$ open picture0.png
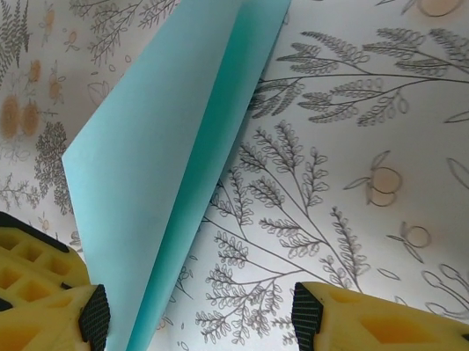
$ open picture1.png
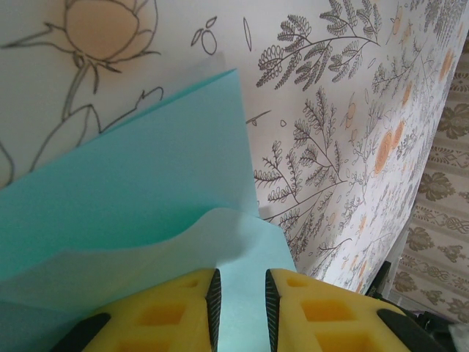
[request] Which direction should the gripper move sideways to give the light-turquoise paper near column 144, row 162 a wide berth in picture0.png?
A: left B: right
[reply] B
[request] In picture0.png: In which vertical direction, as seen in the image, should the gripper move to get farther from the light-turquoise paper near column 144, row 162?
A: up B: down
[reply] B
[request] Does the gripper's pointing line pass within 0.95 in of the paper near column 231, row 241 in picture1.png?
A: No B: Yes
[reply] B
